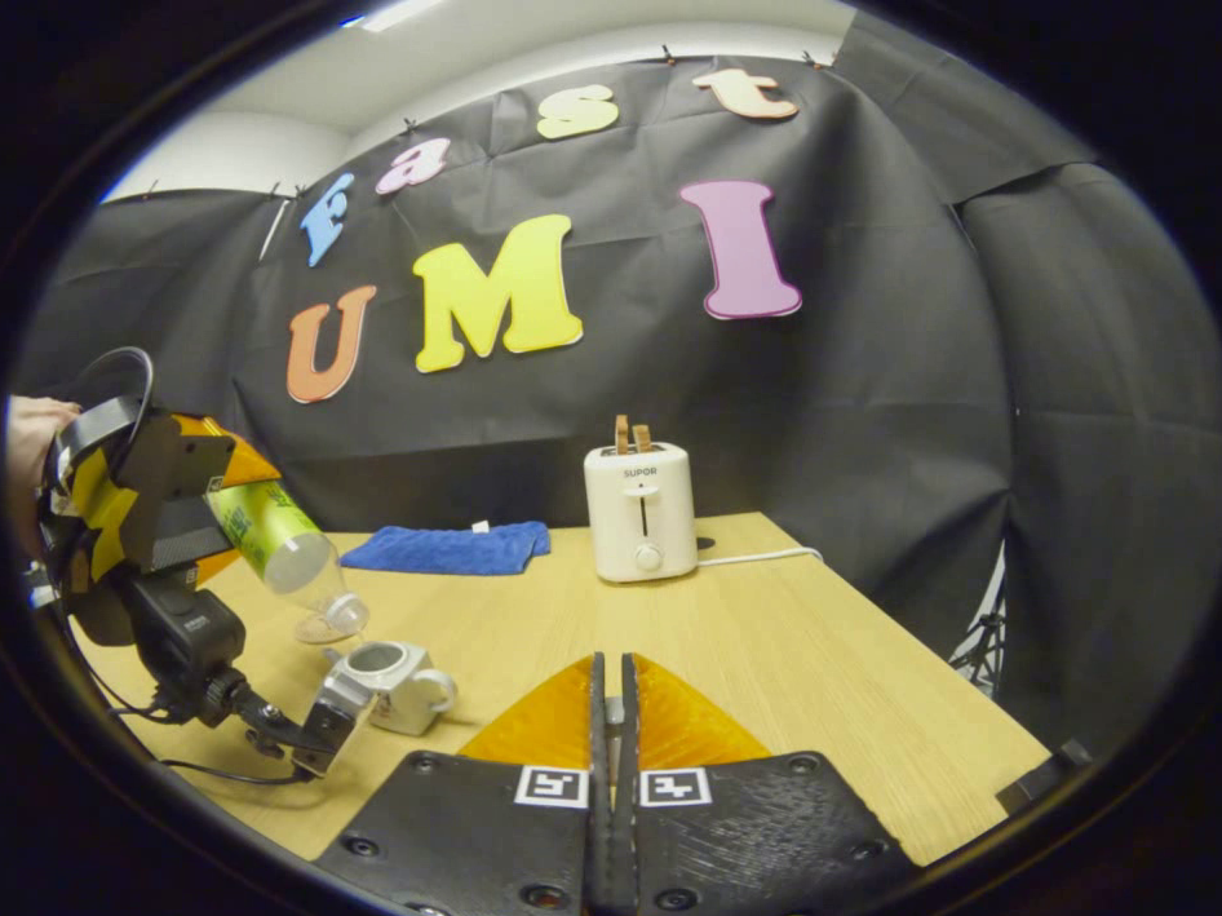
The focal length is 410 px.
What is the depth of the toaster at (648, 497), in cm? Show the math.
Physical size ~ 12.2 cm
Opposite edges: (588, 503), (691, 493)
Size in the image = sqrt((691 - 588)**2 + (503 - 493)**2) = 103 px
Depth = focal length * physical size / size in the image = 410 * 12.2 / 103 = 48.6 cm
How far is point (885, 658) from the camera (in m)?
0.242
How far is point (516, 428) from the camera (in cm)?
73.0
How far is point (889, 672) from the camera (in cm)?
22.3
